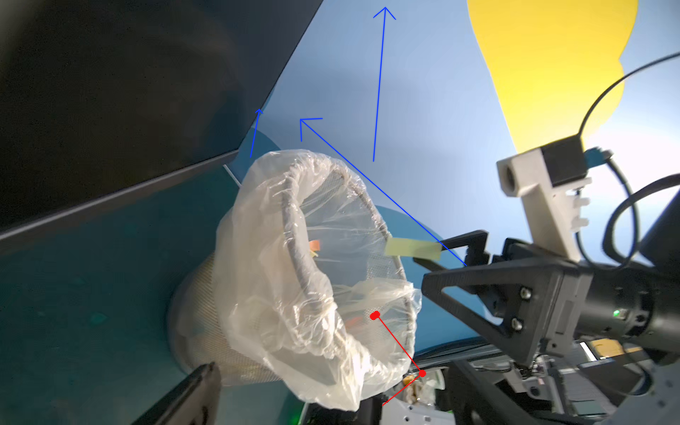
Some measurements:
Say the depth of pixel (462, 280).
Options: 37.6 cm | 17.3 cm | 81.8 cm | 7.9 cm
17.3 cm
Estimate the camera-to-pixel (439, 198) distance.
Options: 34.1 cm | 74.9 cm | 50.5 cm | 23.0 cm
50.5 cm
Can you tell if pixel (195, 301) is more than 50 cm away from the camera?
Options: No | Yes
No
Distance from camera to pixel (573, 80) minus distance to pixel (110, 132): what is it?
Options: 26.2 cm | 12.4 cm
26.2 cm
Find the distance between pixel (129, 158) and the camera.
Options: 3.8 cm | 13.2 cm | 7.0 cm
13.2 cm
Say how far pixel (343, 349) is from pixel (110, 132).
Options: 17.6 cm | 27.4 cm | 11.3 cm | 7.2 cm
17.6 cm
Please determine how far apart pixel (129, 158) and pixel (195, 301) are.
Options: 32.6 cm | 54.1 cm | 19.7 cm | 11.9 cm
19.7 cm
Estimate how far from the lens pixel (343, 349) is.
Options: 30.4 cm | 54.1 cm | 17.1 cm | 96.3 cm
17.1 cm
